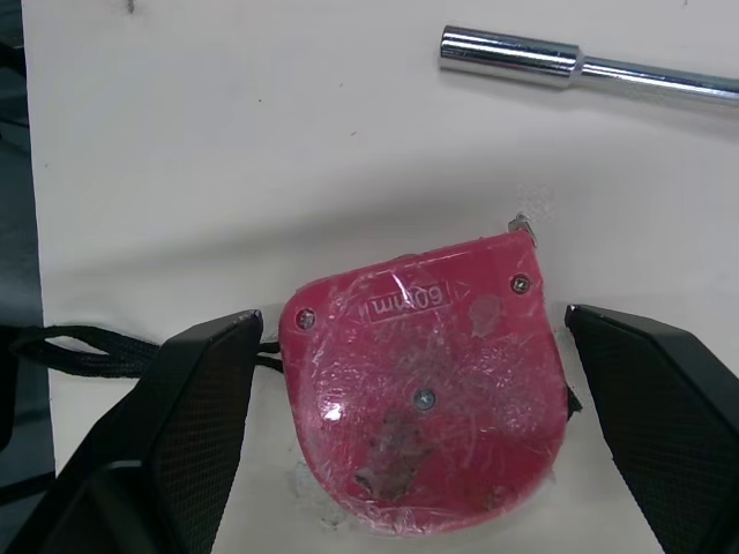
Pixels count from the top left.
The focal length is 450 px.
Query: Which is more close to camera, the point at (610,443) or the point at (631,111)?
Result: The point at (610,443)
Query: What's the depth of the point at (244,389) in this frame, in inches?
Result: Around 3.4 inches
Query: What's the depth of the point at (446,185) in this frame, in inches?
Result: Around 4.8 inches
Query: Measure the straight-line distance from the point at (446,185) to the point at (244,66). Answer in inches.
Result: Around 2.7 inches
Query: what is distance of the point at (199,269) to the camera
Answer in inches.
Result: Around 4.7 inches
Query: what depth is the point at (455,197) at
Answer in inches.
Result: Around 4.8 inches
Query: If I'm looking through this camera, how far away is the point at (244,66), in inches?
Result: Around 5.1 inches
